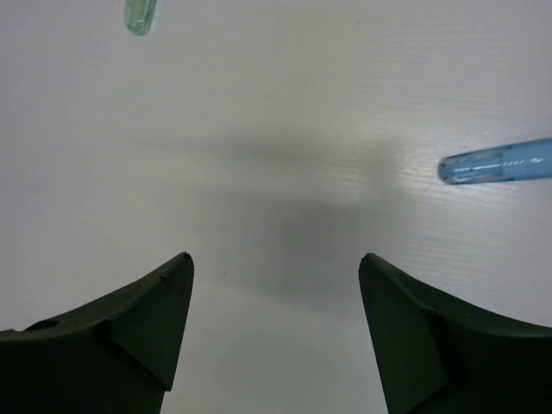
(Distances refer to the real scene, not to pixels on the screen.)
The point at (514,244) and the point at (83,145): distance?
37.7 centimeters
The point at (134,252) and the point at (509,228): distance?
31.4 centimeters
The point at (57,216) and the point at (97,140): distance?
9.5 centimeters
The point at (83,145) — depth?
32.5 centimeters
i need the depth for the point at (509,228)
23.6 centimeters
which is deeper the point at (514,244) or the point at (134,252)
the point at (134,252)
